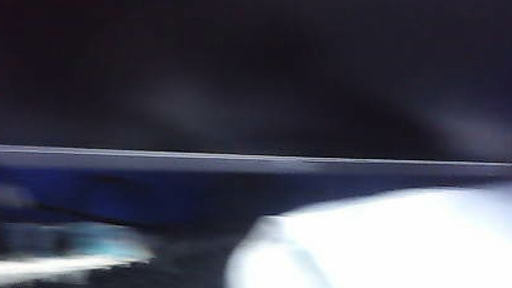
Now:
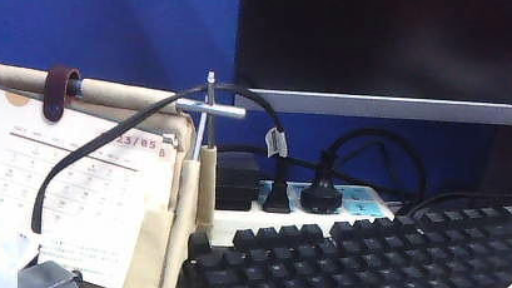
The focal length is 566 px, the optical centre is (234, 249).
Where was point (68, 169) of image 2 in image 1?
out of view
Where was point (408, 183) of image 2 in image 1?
[167, 220]
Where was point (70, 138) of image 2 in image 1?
out of view
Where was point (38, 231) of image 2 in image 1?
out of view
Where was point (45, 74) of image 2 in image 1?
out of view
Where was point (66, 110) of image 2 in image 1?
out of view
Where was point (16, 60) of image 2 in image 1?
out of view
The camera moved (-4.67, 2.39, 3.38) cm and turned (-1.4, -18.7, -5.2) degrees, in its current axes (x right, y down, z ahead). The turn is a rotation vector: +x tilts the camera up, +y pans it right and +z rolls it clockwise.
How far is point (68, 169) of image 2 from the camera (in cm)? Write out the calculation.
Same point in image 1: out of view, so can't triangulate
Depth ≈ 39.6 cm
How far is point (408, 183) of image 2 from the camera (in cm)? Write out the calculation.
Same point in image 1: (167, 220)
Lens distortion: small
Without the rotation = (167, 220) rotated by (1.4, 18.7, 5.2) degrees = (357, 208)
Shift in x = 357 - 408 = -51 px
Pixels from centre = 357 - 234 = 123 px
Depth = (focal length × move right - pixels from centre × move ahead) / shift = (566 × (-4.67) - 123 × 3.38) / (-51) = (-2643.22 - 415.74) / (-51) = -3058.96 / (-51) = 60.0 cm
